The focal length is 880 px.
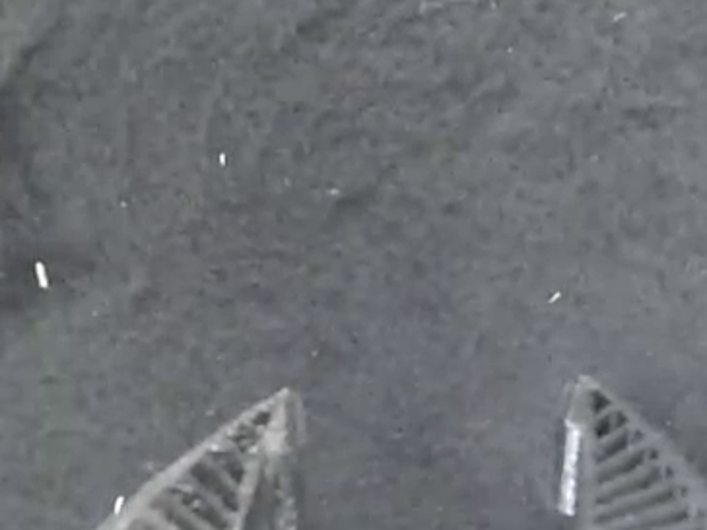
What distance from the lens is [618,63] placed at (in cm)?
14.5

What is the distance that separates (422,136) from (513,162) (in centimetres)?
1.6

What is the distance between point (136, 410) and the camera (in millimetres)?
144

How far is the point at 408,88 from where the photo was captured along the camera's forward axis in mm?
147

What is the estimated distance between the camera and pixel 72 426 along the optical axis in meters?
0.144

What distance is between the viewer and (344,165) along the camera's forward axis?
146 mm

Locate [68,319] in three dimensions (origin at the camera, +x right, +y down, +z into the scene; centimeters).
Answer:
(-4.6, 0.9, 14.6)

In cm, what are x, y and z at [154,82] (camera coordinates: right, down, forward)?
(-3.3, -3.0, 14.9)

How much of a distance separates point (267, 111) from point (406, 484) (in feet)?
0.214

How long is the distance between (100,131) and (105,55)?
0.50 inches

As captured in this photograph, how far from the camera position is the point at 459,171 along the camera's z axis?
145mm

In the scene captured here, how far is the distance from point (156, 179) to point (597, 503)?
0.283 ft

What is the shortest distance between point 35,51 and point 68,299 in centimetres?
4.2

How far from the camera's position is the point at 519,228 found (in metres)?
0.144

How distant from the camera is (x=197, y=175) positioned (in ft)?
0.482

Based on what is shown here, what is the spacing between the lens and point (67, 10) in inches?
5.92

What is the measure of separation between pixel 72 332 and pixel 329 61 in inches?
2.41

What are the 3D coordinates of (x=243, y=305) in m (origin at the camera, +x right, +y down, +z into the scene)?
(-0.018, 0.007, 0.145)
